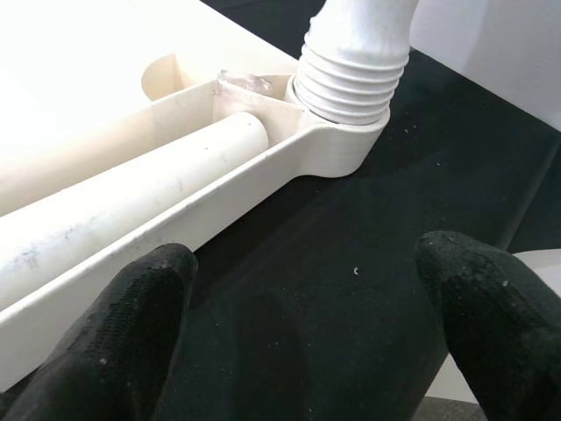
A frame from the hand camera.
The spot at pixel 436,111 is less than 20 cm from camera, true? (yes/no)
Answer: No
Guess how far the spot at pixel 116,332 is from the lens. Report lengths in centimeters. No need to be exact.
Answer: 6
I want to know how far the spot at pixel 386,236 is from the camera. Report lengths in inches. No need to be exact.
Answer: 8
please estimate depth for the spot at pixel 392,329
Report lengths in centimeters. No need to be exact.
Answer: 17
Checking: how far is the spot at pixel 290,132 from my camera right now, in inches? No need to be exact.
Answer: 7
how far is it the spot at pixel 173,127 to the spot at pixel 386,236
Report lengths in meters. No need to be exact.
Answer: 0.13
